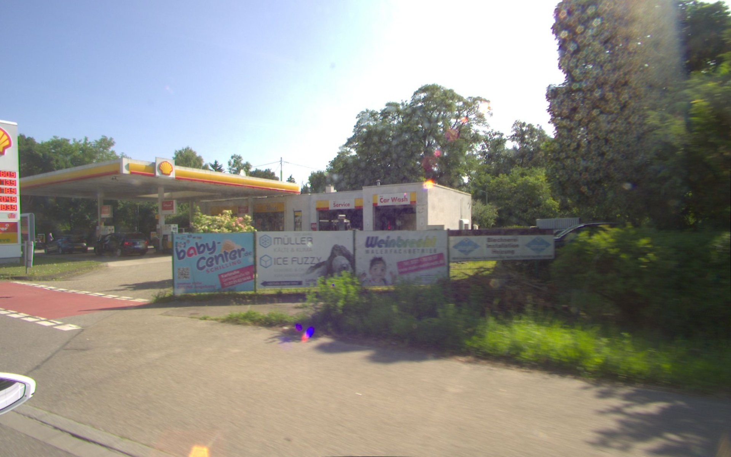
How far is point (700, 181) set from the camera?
6.53 meters

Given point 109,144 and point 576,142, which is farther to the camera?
point 109,144

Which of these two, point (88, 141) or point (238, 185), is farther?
point (88, 141)

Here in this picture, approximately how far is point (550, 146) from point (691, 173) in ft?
26.4

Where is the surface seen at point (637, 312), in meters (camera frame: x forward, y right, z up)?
(6.05, 4.39, -1.20)

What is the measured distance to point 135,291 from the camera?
10634 mm

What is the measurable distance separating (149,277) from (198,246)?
6.81 m

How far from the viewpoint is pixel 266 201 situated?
3625cm

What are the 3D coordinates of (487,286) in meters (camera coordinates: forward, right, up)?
(6.20, 2.01, -0.81)

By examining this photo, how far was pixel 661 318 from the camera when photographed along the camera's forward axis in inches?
205

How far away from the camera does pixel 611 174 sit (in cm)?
1102

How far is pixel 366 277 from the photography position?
9.60 meters

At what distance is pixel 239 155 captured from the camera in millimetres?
50551

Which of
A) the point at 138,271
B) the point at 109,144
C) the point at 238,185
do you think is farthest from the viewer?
the point at 109,144

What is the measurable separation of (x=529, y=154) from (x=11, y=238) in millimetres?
73723

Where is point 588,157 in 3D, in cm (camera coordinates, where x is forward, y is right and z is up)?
(1194, 711, 239)

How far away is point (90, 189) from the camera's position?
29.4 metres

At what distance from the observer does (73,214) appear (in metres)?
46.2

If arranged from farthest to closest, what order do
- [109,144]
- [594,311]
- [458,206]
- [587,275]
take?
[109,144] → [458,206] → [594,311] → [587,275]

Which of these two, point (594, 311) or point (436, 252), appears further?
point (436, 252)

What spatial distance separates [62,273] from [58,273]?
0.34 m

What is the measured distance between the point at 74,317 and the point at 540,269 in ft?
35.3

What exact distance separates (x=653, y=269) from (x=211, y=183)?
87.1ft
